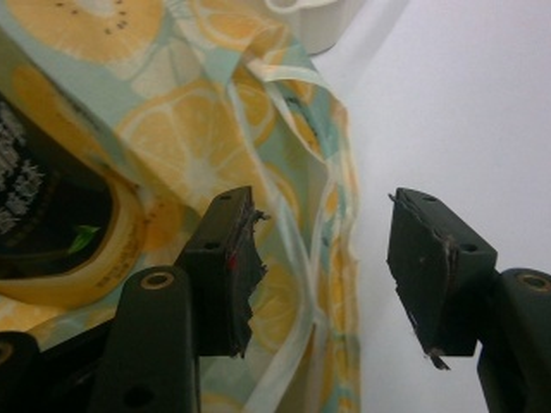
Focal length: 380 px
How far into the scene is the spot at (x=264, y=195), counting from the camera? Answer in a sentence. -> That's 11.1 cm.
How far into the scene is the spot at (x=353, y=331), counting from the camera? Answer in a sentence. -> That's 14.4 cm.
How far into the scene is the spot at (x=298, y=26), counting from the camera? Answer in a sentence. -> That's 17.3 cm.
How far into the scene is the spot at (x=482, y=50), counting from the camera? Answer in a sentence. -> That's 19.9 cm.
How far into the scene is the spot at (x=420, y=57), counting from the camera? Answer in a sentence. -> That's 19.9 cm.
